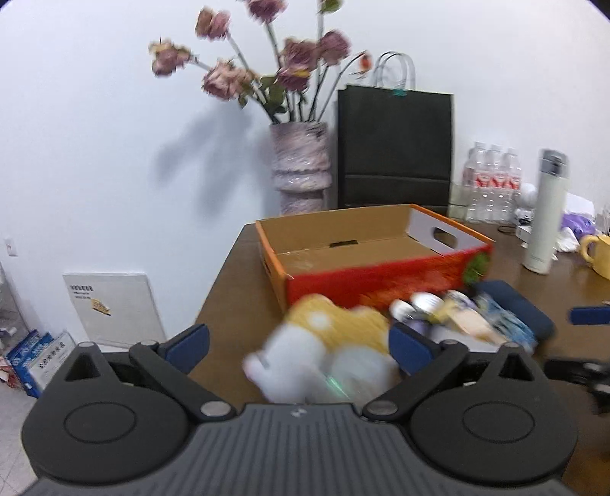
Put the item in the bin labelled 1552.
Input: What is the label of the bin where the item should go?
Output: The item should go in the bin labelled 1552.
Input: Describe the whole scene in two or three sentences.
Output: A brown table against a white wall holds an open cardboard box, a vase of flowers, a black paper bag, water bottles and a tumbler. A blurry white and yellow plush-looking item and a pile of small things lie in front of the box. The dark fingers of a gripper reach in from the bottom of the view.
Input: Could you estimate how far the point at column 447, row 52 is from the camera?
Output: 532 millimetres
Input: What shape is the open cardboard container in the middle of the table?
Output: It is a shallow rectangular box.
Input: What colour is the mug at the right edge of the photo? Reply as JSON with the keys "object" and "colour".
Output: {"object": "mug", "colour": "yellow"}
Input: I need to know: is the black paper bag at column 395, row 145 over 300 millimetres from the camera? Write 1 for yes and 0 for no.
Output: 1
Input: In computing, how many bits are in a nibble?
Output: A nibble has four bits.
